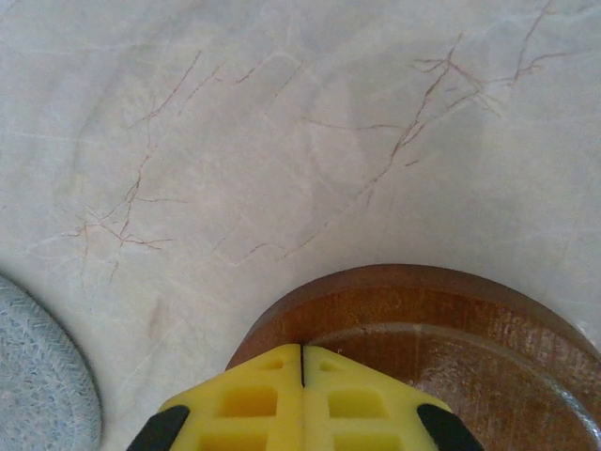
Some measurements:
Query: Between pixel <224, 269> and pixel <523, 195>, which is nearer the lens?
Result: pixel <523, 195>
Query: i need the depth for pixel <257, 307>
Result: approx. 10.4cm
Query: Please identify which of pixel <106, 49> and pixel <313, 416> is nearest the camera.
Result: pixel <313, 416>
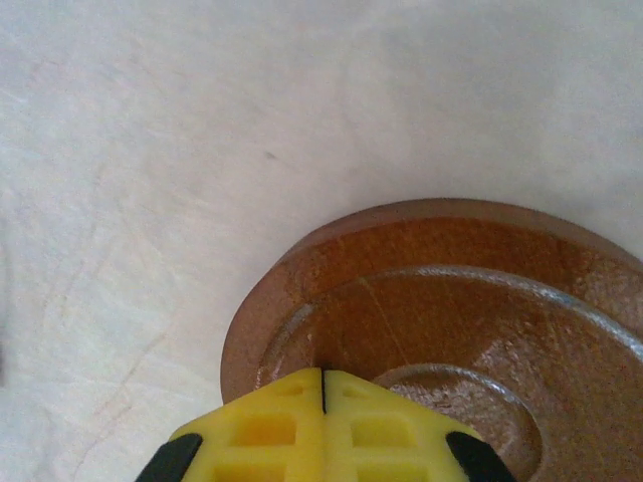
Query: i need the depth for pixel <144, 105>
Result: approx. 8.9cm
Query: Please identify which of pixel <183, 379> and pixel <620, 339> is nearest the camera.
Result: pixel <620, 339>
